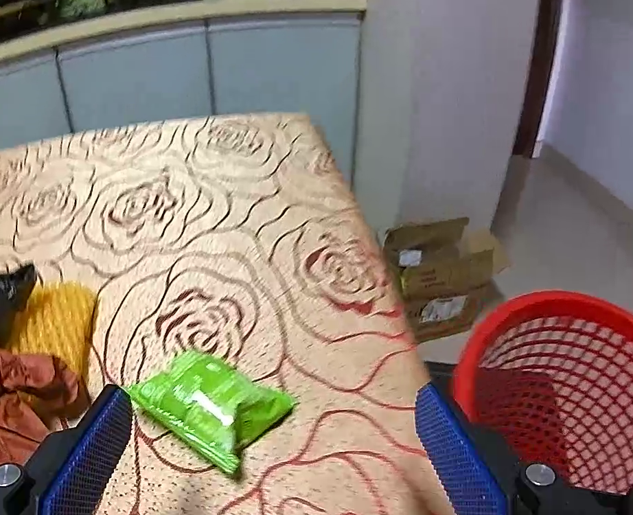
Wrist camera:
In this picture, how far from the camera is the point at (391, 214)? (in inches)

41.1 inches

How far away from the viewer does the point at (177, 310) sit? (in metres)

0.226 metres

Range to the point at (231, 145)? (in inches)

15.7 inches

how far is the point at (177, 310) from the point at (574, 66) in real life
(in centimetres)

230.8 centimetres

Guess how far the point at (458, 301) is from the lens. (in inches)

40.5 inches

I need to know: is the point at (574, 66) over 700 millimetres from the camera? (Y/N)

Y

